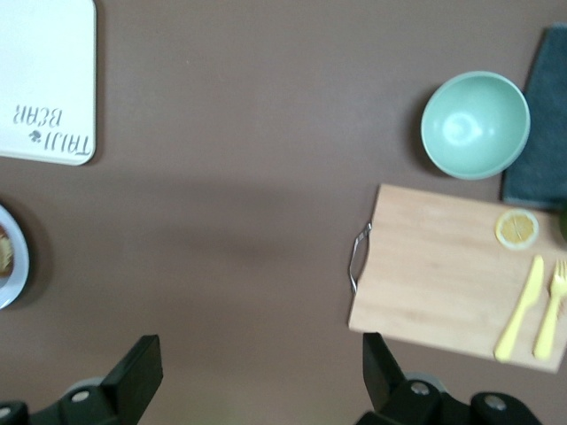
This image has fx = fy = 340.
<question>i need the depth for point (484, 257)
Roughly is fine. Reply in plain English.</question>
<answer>Along the camera's viewing axis, point (484, 257) is 50 centimeters out.</answer>
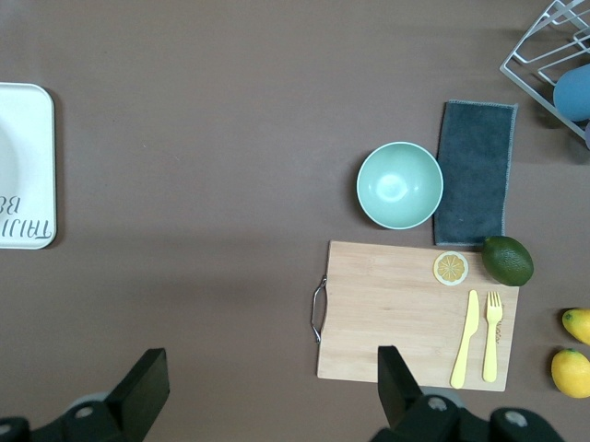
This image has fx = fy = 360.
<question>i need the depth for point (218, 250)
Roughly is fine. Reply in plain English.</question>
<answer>Along the camera's viewing axis, point (218, 250) is 59 centimeters out.</answer>
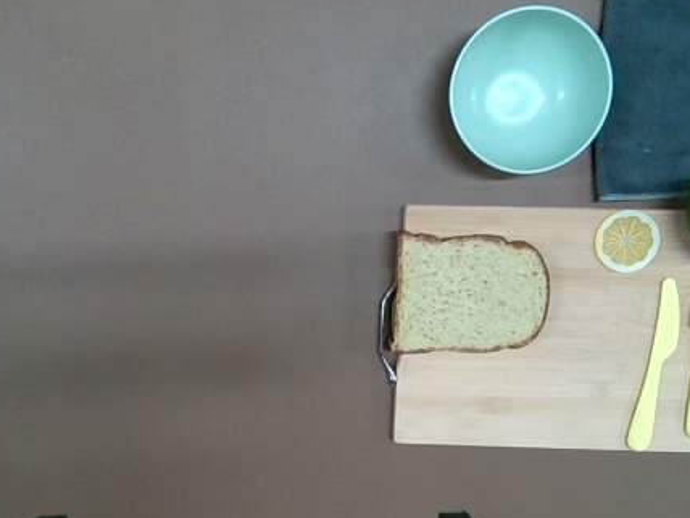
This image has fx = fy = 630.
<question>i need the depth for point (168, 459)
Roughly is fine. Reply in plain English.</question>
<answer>Along the camera's viewing axis, point (168, 459) is 62 centimeters out.</answer>
